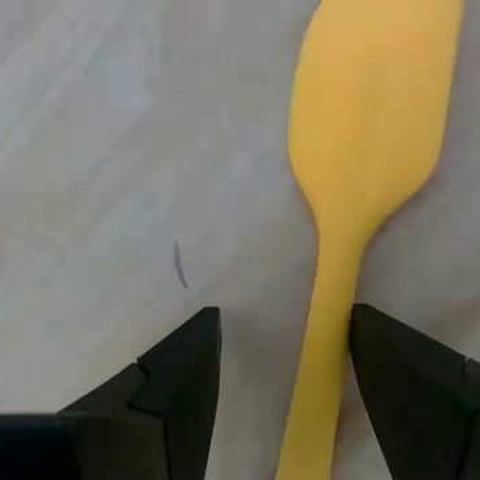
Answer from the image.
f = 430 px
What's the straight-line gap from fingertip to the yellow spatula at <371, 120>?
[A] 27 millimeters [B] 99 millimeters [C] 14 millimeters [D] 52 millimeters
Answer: [D]
